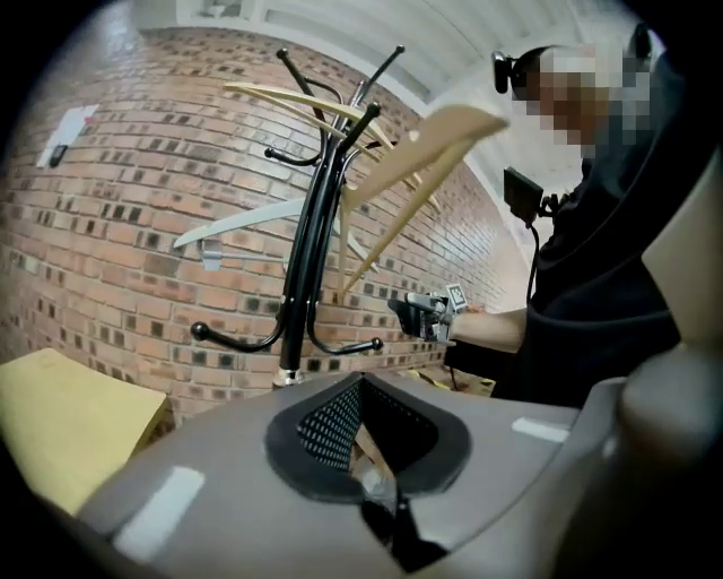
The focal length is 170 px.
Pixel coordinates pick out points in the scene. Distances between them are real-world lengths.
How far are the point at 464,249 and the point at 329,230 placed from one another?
44.98 inches

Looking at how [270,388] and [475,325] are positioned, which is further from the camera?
[270,388]

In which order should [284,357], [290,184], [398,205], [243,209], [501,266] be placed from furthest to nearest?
[501,266]
[398,205]
[290,184]
[243,209]
[284,357]

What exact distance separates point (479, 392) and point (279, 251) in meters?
0.94

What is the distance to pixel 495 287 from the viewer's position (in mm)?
1492

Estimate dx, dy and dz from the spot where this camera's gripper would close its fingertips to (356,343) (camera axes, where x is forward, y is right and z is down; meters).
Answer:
(0.519, -0.022, 0.158)

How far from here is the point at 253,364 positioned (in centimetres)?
44.1

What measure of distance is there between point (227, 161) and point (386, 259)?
671 millimetres

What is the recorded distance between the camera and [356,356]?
631mm

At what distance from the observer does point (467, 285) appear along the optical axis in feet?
3.60

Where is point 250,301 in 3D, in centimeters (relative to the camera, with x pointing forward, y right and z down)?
(43.9, -31.5, 3.9)

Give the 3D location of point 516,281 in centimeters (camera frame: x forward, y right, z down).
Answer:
(220.0, 256.7, -11.1)

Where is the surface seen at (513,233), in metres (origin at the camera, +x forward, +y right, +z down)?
(2.093, 2.441, -0.865)

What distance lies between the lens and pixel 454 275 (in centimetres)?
99.6

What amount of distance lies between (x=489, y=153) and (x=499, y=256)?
3.889ft

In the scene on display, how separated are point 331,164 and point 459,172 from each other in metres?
1.37

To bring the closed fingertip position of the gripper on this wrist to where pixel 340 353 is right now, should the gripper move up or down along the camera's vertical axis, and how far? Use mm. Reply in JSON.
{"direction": "down", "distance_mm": 51}

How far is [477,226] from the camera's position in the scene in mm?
1218

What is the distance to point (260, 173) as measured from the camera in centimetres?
43.0

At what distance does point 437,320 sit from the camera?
377mm

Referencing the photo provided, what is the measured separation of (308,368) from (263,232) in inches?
18.06

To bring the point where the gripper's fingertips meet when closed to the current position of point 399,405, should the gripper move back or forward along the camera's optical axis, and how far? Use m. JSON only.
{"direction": "back", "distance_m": 0.043}

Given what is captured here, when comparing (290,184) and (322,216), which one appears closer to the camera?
(322,216)

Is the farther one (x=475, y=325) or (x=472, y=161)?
(x=472, y=161)

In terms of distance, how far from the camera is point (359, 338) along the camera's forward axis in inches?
25.07

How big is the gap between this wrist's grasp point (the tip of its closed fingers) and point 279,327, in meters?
0.17

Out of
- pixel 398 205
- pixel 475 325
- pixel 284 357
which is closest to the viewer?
pixel 284 357
